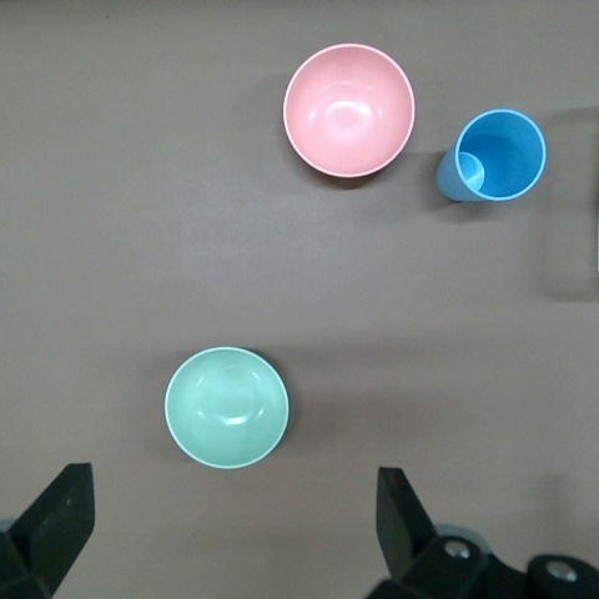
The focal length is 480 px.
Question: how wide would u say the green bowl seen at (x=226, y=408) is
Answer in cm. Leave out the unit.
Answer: 13.8

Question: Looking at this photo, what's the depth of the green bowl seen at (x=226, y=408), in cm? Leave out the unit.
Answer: 57.5

